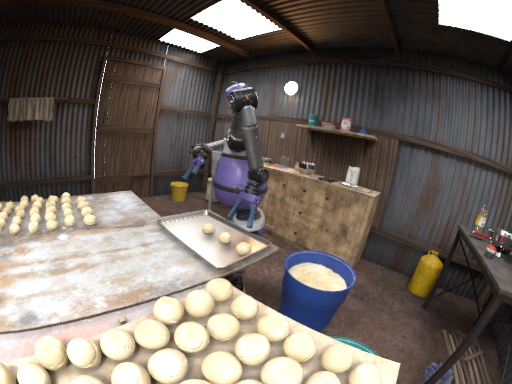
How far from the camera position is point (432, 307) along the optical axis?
1.325 meters

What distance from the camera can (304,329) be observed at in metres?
0.406

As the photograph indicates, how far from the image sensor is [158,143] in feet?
10.175

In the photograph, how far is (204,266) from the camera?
1.956 feet

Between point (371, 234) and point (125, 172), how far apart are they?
3340 millimetres

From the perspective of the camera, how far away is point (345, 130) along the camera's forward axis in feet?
6.823

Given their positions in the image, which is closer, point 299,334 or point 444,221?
point 299,334

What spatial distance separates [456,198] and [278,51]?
115.52 inches

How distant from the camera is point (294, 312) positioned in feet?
3.809

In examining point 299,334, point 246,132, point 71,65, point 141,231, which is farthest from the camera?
point 71,65

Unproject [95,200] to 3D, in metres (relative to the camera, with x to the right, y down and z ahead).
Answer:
(-0.809, 0.043, 0.889)

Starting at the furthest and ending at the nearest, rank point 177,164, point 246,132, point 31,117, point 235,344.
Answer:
point 177,164
point 31,117
point 246,132
point 235,344

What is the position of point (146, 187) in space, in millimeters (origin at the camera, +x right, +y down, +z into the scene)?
(-1710, -70, 3103)

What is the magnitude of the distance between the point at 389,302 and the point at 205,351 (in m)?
1.814

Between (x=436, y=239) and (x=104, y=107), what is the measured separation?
4.261m

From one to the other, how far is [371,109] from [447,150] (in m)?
0.938

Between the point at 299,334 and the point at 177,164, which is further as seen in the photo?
the point at 177,164

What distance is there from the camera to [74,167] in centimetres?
219.5

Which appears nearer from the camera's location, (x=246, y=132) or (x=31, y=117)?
(x=246, y=132)

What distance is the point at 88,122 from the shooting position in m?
2.178

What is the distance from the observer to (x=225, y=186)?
1244 millimetres

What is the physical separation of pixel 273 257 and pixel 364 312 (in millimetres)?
1025

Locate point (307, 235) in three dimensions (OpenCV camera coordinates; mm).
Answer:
(541, 457, 2209)
